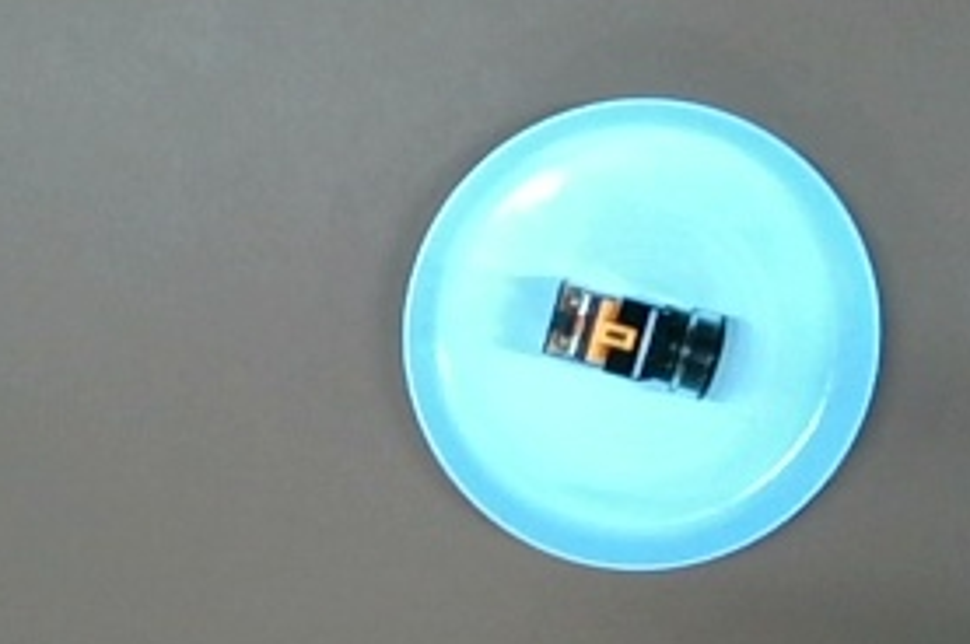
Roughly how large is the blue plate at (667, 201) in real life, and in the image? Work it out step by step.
Actual size ≈ 18.6 cm
Edges: (404, 334), (877, 334)
Size in pixels = 877 − 404 = 473 px
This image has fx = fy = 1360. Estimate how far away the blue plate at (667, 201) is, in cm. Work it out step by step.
Distance = focal length × actual size ÷ size in pixels = 1360 × 18.6 ÷ 473 = 53.5 cm
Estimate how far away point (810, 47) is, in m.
0.525
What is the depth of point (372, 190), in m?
0.559
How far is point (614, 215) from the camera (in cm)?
53.8
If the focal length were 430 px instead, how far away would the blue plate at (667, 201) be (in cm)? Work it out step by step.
Distance = focal length × actual size ÷ size in pixels = 430 × 18.6 ÷ 473 = 16.9 cm
